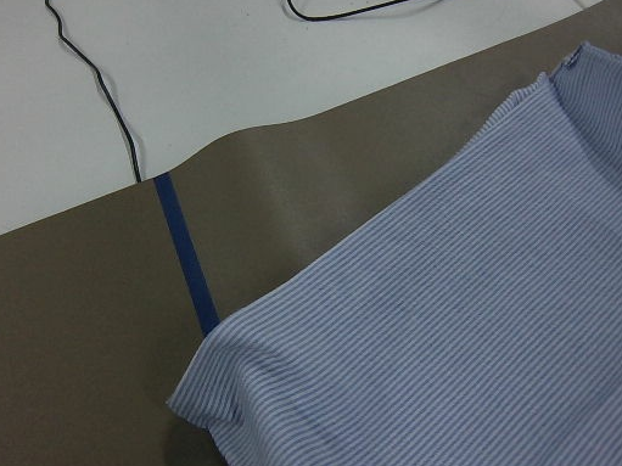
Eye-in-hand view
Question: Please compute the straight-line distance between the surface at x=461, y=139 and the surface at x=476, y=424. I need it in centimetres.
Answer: Straight line: 17.1 cm.

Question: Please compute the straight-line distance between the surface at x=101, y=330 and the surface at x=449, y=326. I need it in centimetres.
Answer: Straight line: 18.0 cm.

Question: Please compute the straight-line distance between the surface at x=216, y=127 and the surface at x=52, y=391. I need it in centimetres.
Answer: Straight line: 28.8 cm.

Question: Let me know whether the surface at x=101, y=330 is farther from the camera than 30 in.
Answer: no

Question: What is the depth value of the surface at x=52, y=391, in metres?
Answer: 0.288 m from the camera.

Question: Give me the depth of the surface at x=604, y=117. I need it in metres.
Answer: Depth: 0.304 m.

